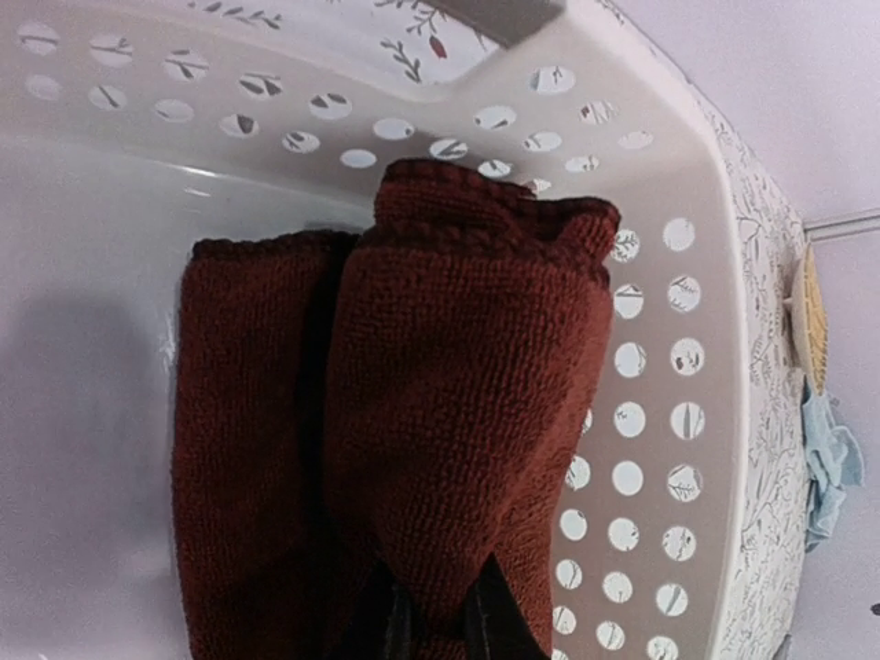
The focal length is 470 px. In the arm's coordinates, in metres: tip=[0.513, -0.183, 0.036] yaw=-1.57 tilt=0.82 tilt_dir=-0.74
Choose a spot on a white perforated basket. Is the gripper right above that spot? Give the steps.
White perforated basket: at (646, 411)
Where the gripper would land: (437, 560)
Gap right in the picture ≈ 0.045 m
Gap up in the picture ≈ 0.032 m
Picture right, in the arm's axes = (cos(yaw), sin(yaw)) = (cos(-1.57), sin(-1.57)) = (0.001, -1.000)
Picture up, in the arm's axes = (-sin(yaw), cos(yaw)) = (1.000, 0.001)
Move = gap right * picture right + gap up * picture up = 0.045 * (0.001, -1.000) + 0.032 * (1.000, 0.001) = (0.032, -0.045) m
New position = tip + move = (0.513, -0.183) + (0.032, -0.045) = (0.545, -0.228) m
Distance to move = sqrt(0.032^2 + (-0.045)^2) = 0.055 m
Lined up (within 0.02 m)? 0.055 >= 0.02, so no
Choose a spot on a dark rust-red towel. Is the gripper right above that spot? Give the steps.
Dark rust-red towel: at (454, 385)
Where the gripper would land: (437, 560)
Gap right in the picture ≈ -0.014 m (measured parallel to the ground, though from here the point appears right of the landing spot)
Gap up in the picture ≈ 0.039 m
Picture right, in the arm's axes = (cos(yaw), sin(yaw)) = (cos(-1.57), sin(-1.57)) = (0.001, -1.000)
Picture up, in the arm's axes = (-sin(yaw), cos(yaw)) = (1.000, 0.001)
Move = gap right * picture right + gap up * picture up = -0.014 * (0.001, -1.000) + 0.039 * (1.000, 0.001) = (0.039, 0.014) m
New position = tip + move = (0.513, -0.183) + (0.039, 0.014) = (0.552, -0.169) m
Distance to move = sqrt(0.039^2 + 0.014^2) = 0.041 m
Lined up (within 0.02 m)? 0.041 >= 0.02, so no
